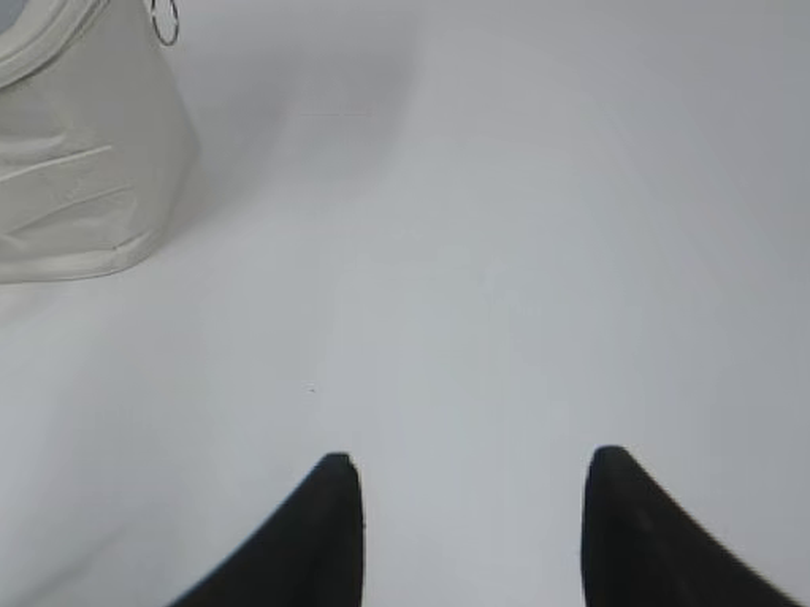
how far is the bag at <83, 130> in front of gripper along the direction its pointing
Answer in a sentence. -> The approach-axis offset between the TCP and the bag at <83, 130> is 274 millimetres.
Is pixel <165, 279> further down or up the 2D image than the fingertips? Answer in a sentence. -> In the 2D image, pixel <165, 279> appears further up.
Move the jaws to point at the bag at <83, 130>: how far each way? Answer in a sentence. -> The alignment correction needed for the bag at <83, 130> in the gripper's frame is 174 millimetres to the left and 17 millimetres up.
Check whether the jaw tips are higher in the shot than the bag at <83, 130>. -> No.
